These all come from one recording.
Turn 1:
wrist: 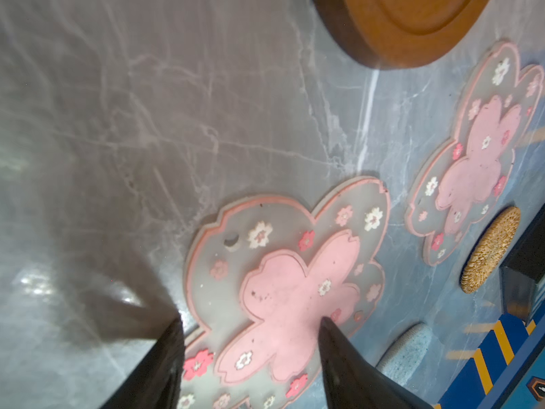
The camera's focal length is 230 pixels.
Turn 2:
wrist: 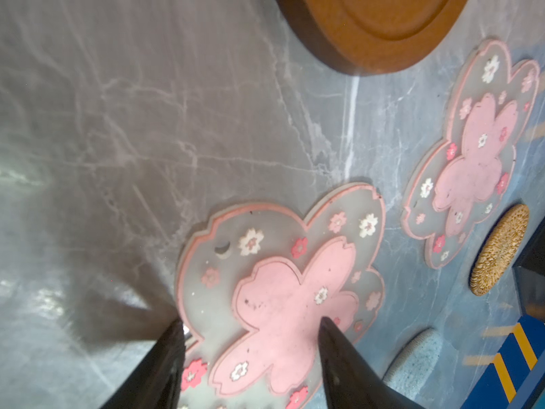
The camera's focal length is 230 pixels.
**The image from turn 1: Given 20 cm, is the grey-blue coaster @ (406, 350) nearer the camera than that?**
no

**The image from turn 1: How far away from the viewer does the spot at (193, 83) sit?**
About 6.4 cm.

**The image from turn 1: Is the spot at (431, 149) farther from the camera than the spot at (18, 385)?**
yes

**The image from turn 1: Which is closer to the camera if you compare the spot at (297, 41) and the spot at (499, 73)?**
The spot at (297, 41), I think.

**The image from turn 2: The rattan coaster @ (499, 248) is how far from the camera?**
Close to 27.1 cm.

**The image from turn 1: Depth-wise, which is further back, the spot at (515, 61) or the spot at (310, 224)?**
That's the spot at (515, 61).

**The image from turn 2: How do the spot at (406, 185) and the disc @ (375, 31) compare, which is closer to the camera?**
I'd say the disc @ (375, 31).

